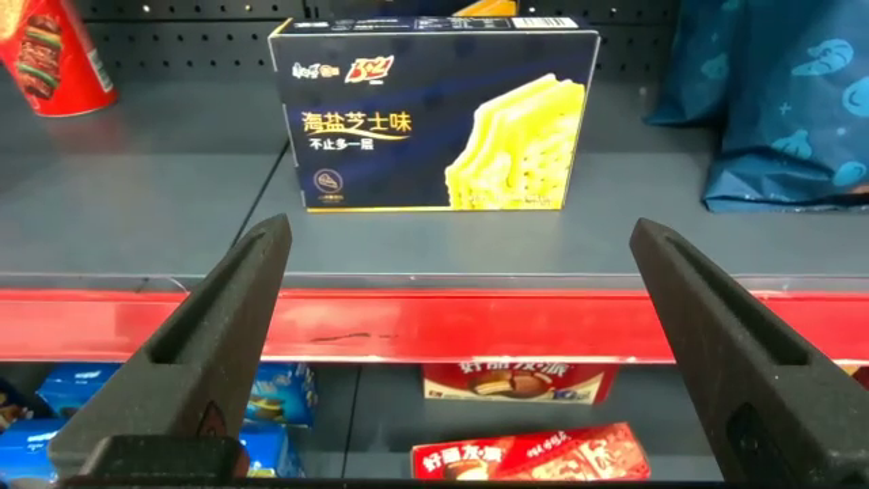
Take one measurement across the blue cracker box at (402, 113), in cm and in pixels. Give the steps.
Actual span: about 20.5 cm
Edges: (283, 115), (582, 111)
Apparent span = sqrt((582 - 283)^2 + (115 - 111)^2) = 299 px
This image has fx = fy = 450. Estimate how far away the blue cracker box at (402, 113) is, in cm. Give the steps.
Distance from the camera = focal length * actual span / apparent span = 450 * 20.5 / 299 = 30.9 cm
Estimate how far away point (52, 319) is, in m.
0.29
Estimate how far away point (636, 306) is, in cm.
28.1
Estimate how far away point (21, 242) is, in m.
0.31
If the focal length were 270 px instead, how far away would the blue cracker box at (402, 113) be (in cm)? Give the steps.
Distance from the camera = focal length * actual span / apparent span = 270 * 20.5 / 299 = 18.5 cm
